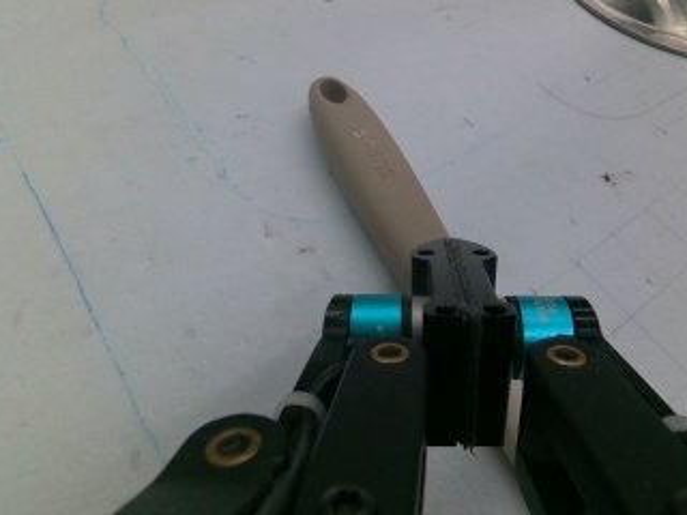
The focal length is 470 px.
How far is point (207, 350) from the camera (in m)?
0.128
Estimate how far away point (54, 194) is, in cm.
15.0
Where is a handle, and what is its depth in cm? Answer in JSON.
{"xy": [389, 200], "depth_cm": 13.6}
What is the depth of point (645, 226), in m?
0.164
